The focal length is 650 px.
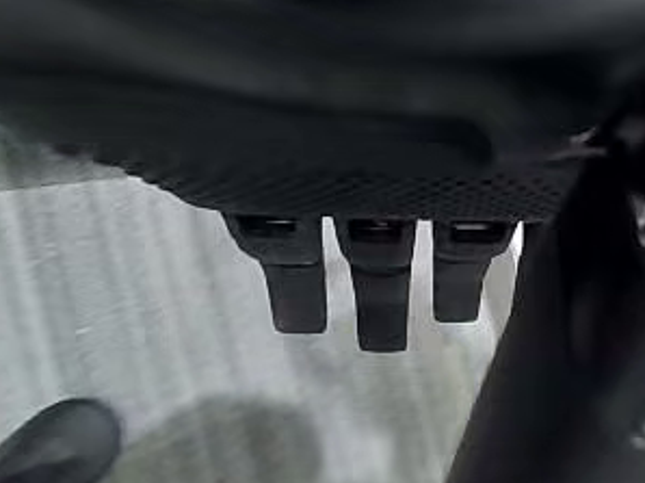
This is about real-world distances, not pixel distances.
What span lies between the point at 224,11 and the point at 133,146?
0.022 meters

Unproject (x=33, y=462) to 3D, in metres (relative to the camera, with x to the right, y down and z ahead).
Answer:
(-0.209, 0.165, 0.515)

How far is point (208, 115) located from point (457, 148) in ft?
0.080

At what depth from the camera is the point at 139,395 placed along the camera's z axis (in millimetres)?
559

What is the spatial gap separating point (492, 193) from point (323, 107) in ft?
0.085

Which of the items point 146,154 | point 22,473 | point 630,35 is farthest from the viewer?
point 22,473

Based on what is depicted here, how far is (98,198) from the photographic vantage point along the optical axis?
1.945ft

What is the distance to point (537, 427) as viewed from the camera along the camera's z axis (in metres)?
0.062

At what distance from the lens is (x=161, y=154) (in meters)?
0.076

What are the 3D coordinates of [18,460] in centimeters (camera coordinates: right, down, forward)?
(-21.9, 16.3, 51.6)

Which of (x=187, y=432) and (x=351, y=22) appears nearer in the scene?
(x=351, y=22)

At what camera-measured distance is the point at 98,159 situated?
0.078 m

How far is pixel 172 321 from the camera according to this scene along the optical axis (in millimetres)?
573

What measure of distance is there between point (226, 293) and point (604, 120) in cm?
53.5

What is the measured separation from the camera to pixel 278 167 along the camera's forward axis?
0.253 ft

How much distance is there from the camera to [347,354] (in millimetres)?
575

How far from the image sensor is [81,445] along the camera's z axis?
52.9 cm

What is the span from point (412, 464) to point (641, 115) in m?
0.542

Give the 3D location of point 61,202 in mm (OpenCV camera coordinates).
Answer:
(-203, -27, 590)

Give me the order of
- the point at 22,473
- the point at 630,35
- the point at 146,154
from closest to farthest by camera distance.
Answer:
1. the point at 630,35
2. the point at 146,154
3. the point at 22,473

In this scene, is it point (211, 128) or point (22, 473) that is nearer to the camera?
point (211, 128)

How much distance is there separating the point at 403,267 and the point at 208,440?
0.451 metres

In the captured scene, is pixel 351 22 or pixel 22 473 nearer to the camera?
pixel 351 22
